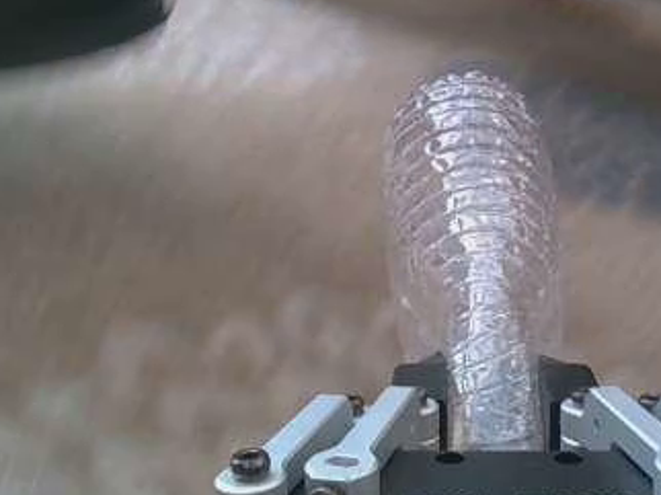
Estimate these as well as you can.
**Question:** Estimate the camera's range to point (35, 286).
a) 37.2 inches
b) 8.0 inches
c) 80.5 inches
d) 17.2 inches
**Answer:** d)

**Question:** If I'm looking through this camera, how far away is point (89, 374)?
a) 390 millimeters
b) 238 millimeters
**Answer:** a)

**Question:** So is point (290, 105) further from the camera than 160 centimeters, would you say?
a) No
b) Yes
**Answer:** a)

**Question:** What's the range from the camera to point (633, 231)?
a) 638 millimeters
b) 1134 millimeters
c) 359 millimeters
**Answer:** a)

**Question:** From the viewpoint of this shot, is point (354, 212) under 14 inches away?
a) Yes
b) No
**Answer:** b)

